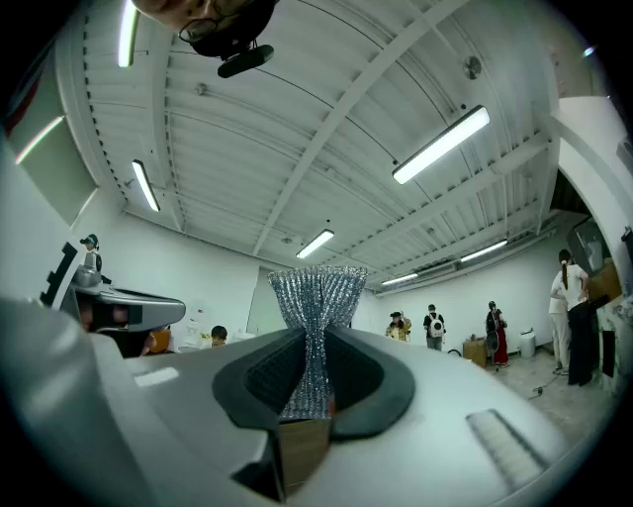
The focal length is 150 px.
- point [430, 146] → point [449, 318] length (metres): 4.49
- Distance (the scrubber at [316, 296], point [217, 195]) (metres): 2.76
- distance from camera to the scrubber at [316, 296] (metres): 0.11
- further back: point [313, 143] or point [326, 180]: point [326, 180]
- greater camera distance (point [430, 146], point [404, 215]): point [404, 215]
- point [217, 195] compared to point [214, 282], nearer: point [217, 195]
